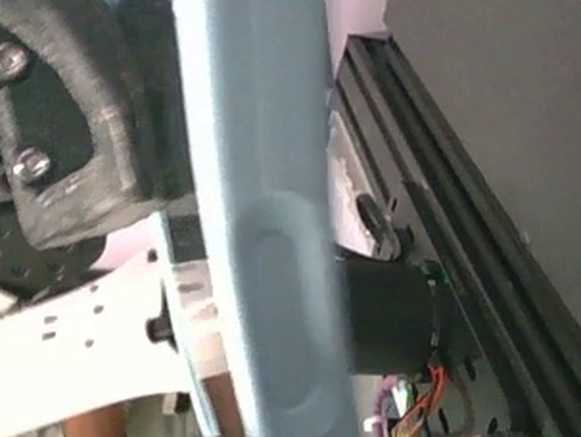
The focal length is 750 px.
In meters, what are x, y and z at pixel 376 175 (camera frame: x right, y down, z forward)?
(0.063, -0.031, 0.544)

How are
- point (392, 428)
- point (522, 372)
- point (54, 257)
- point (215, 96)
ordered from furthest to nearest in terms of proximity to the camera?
point (392, 428) > point (522, 372) > point (54, 257) > point (215, 96)

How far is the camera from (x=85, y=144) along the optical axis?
155 mm

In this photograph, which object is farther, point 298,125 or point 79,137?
point 79,137

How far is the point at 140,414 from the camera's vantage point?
1481 mm

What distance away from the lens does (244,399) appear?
0.076m

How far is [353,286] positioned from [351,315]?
0.051ft

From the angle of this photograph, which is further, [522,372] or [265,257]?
[522,372]

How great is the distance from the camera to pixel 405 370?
0.406 m

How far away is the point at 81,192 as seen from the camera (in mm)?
135

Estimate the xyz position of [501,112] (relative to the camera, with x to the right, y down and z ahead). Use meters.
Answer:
(0.110, -0.056, 0.386)

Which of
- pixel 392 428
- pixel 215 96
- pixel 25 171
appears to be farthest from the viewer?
pixel 392 428

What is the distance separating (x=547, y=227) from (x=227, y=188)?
0.298 m

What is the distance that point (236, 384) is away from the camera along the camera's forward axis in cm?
7.6

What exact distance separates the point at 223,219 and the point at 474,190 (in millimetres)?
368

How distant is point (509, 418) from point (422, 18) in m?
0.284

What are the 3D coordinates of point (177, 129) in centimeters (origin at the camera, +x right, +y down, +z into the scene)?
(-1.5, -1.2, 10.5)

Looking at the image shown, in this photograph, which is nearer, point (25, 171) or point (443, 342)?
point (25, 171)

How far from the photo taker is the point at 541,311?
335mm

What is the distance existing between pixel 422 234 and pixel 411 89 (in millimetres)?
126

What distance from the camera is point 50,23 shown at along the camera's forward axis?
122 mm

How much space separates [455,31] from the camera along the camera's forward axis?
1.472 feet
